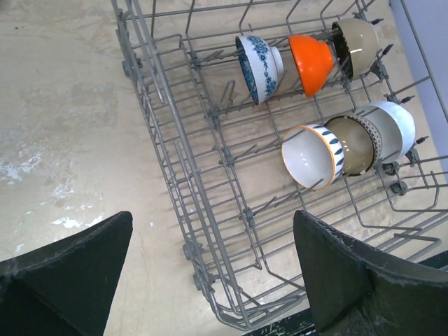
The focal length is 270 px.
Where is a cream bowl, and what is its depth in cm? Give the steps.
Pixel: (357, 43)
Edges: (343, 19), (368, 69)
Size in the image = √((368 - 343)² + (69 - 19)²) = 56 px
Actual size ≈ 10.6 cm
Depth = focal length · actual size / size in the image = 270 · 10.6 / 56 = 51.1 cm
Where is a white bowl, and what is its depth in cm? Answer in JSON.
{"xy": [395, 126], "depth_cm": 46.5}
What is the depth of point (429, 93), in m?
0.688
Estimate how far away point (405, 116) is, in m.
0.463
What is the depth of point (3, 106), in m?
0.426
